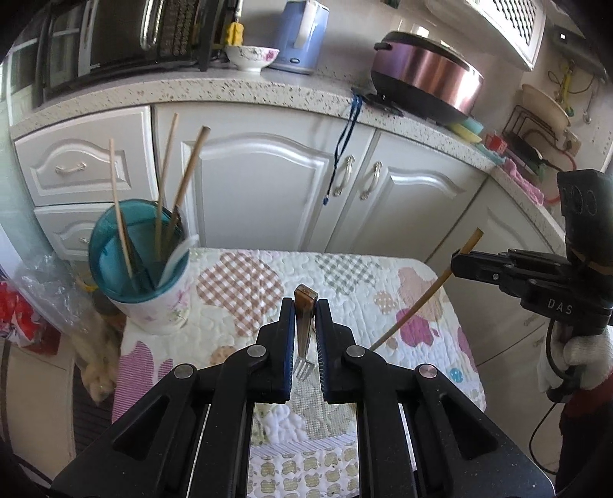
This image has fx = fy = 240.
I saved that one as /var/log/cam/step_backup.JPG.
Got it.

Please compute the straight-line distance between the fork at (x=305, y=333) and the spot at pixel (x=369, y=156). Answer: 45.4 centimetres.
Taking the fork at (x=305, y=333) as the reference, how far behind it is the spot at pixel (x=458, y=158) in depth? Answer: 36.5 centimetres.
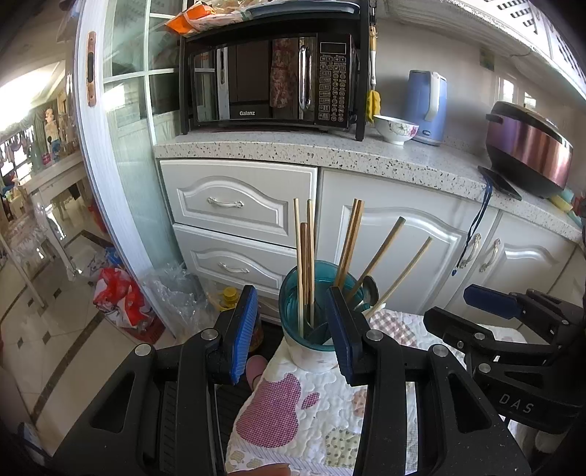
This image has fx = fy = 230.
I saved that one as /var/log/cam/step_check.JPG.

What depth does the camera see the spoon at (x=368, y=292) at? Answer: 28.0 centimetres.
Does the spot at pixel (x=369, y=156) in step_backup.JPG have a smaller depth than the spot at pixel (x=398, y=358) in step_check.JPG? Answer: No.
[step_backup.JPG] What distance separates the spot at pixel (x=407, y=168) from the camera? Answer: 51.3 centimetres.
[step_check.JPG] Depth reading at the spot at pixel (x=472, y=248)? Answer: 42.8 centimetres.
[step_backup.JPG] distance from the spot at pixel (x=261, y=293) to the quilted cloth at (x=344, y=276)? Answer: 15.1 centimetres.
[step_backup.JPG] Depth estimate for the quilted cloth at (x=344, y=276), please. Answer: 41.2 centimetres.
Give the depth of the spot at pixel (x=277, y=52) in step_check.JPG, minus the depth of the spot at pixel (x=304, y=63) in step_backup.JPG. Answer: -11.7 centimetres.
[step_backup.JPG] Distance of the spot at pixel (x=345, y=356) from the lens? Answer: 7.7 centimetres.
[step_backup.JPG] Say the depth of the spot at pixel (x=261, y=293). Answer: 35.2 centimetres.
